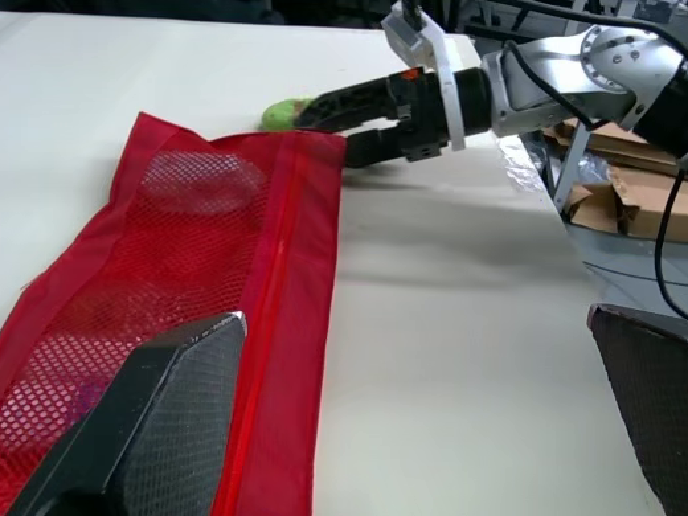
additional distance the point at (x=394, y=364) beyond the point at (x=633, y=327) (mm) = 185
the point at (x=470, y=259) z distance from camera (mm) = 337
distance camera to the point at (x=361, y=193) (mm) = 386
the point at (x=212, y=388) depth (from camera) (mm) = 84
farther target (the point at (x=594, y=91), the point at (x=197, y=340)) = point at (x=594, y=91)
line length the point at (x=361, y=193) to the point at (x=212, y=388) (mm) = 312
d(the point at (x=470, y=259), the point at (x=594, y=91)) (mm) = 134
